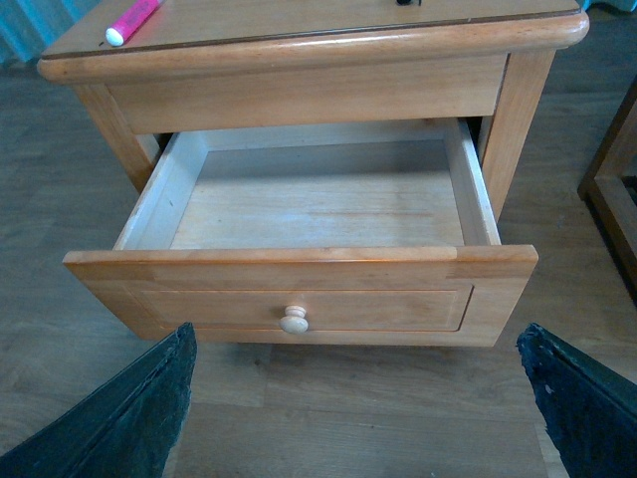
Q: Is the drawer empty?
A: Yes, it looks empty
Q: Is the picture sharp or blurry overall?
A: Mostly sharp
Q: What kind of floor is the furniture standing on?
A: Greyish wood-look planks
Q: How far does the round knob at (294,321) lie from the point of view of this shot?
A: About 0.335 metres.
